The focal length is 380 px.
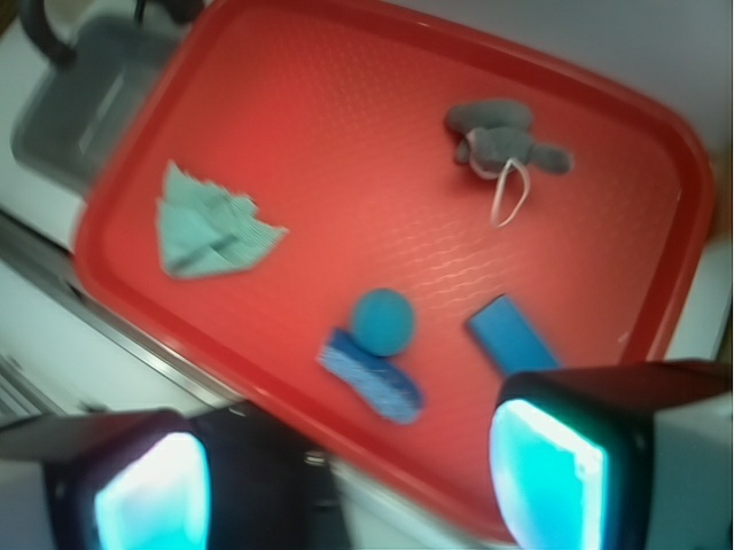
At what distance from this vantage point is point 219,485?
0.747ft

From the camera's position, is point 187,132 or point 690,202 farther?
point 187,132

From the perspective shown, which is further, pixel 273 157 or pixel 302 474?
pixel 273 157

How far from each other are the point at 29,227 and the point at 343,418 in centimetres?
31.3

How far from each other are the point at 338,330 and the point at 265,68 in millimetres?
217

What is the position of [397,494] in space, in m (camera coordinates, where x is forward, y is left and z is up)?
(0.237, -0.031, -0.137)

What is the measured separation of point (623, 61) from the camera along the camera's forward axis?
0.258 meters

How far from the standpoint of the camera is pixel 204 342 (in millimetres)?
266

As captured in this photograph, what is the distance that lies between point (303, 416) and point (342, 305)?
0.254 feet

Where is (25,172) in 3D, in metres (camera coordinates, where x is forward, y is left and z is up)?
(0.316, 0.292, 0.098)

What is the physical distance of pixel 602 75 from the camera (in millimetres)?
255

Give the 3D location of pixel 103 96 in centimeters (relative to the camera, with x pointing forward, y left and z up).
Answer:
(31.6, 21.6, 16.3)

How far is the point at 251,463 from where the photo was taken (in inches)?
9.14

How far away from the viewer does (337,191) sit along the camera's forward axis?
275 millimetres

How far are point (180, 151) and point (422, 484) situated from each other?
0.979ft

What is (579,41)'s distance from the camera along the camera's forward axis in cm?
26.4

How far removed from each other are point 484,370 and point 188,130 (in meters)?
0.288

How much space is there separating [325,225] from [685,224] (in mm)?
246

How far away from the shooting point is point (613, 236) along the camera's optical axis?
24.7 centimetres

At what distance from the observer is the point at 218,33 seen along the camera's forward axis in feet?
1.010
